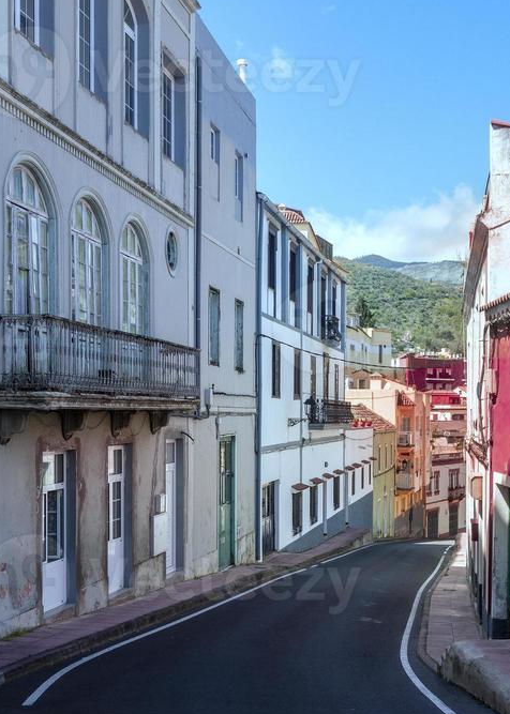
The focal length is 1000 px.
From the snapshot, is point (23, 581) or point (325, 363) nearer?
point (23, 581)

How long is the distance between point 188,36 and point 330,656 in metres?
13.6

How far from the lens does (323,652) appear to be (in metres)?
13.1

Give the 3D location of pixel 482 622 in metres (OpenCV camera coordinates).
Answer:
(3.86, 4.51, 17.09)

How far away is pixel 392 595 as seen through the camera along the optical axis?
22095 millimetres

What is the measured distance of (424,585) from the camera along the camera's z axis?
25312 millimetres

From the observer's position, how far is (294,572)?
25.3 meters

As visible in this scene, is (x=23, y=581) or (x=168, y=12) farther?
(x=168, y=12)

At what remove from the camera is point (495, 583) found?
1597 centimetres

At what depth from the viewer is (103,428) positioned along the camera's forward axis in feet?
52.5

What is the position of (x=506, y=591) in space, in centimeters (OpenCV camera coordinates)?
(396, 370, 1588)

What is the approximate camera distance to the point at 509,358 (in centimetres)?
1465

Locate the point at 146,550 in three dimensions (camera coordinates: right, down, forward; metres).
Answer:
(-1.96, 3.49, 18.06)

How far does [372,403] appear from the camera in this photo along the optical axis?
175 feet

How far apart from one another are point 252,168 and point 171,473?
31.9ft

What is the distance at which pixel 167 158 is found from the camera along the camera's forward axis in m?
19.9

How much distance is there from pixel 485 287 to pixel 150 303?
22.8ft

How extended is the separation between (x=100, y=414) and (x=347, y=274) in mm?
27683

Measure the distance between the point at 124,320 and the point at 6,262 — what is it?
482 centimetres

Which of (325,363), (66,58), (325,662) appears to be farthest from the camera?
(325,363)

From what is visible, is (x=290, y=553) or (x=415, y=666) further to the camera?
(x=290, y=553)

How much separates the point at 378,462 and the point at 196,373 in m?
32.7

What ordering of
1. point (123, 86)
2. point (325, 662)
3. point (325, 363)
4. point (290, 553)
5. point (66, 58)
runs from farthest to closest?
1. point (325, 363)
2. point (290, 553)
3. point (123, 86)
4. point (66, 58)
5. point (325, 662)
